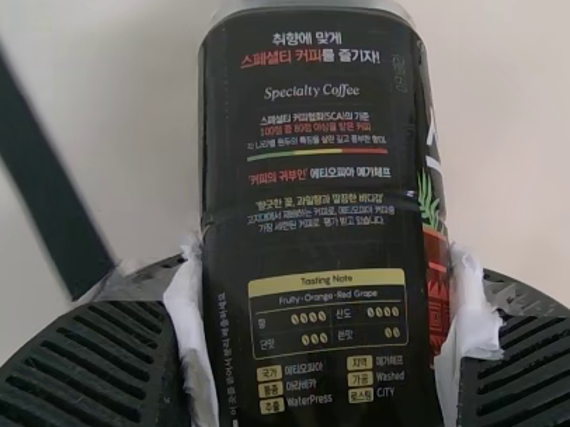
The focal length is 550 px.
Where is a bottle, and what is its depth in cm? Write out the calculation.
Position in the image: (326, 247)
Endpoints: (202, 217), (444, 213)
Span in the image = √((444 − 202)² + (217 − 213)²) = 242 px
Real span ≈ 5.0 cm
Distance = focal length × real span / span in the image = 550 × 5.0 / 242 = 11.4 cm
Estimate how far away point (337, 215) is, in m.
0.107
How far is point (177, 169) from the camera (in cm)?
21.1
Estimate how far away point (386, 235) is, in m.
0.108
